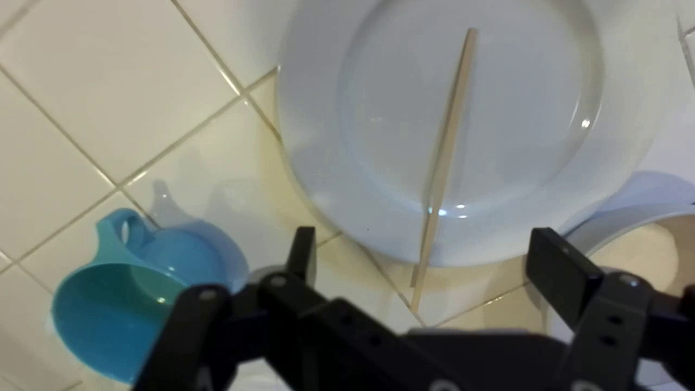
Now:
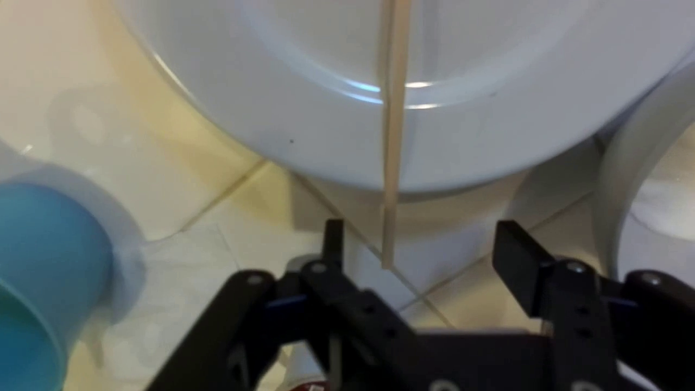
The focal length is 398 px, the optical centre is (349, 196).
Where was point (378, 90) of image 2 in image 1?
[421, 205]
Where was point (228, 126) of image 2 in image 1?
[332, 217]
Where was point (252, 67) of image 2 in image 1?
[352, 186]
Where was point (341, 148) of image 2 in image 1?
[396, 236]
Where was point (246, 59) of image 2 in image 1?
[349, 181]
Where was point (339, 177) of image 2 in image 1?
[393, 253]
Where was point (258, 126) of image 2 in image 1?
[349, 219]
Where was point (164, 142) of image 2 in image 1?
[279, 215]
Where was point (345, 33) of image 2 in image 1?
[408, 171]
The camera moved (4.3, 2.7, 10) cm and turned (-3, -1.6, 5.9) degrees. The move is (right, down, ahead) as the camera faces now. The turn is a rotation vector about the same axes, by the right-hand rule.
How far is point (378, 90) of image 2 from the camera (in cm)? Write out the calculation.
Match in image 1: (421, 205)
Lens distortion: small
With the camera's turn undone = (421, 205) rotated by (3, 1.6, -5.9) degrees = (432, 176)
Disparity in y = 176 - 90 = 86 px
Pixels from centre = 176 - 196 = -20 px
Depth = (focal length * move down - pixels from centre * move ahead) / disparity = (398 * 2.7 - (-20) * 10) / 86 = (1074.6 - (-200)) / 86 = 1274.6 / 86 = 14.8 cm
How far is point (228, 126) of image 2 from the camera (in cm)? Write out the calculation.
Match in image 1: (332, 217)
Lens distortion: small
With the camera's turn undone = (332, 217) rotated by (3, 1.6, -5.9) degrees = (344, 197)
Disparity in x = 344 - 228 = 116 px
Pixels from centre = 344 - 349 = -5 px
Depth = (focal length * move right - pixels from centre * move ahead) / disparity = (398 * 4.3 - (-5) * 10) / 116 = (1711.4 - (-50)) / 116 = 1761.4 / 116 = 15.2 cm
